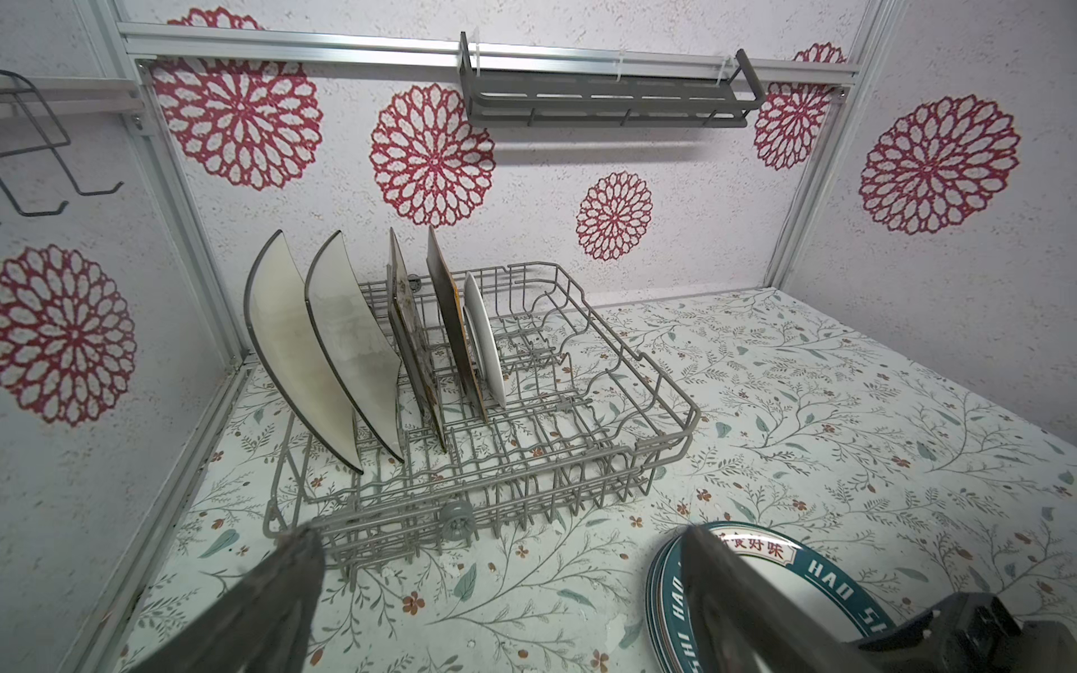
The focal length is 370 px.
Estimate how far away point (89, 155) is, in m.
0.428
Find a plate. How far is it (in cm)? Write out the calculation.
Location: (484, 342)
Edge pixels: (466, 275), (501, 405)
Size in pixels = √((501 − 466)² + (405 − 275)²) = 135 px
Real size ≈ 16.3 cm
Depth = focal length × real size ÷ size in pixels = 370 × 16.3 ÷ 135 = 44.7 cm
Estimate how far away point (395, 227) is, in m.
0.672
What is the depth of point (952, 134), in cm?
63.0
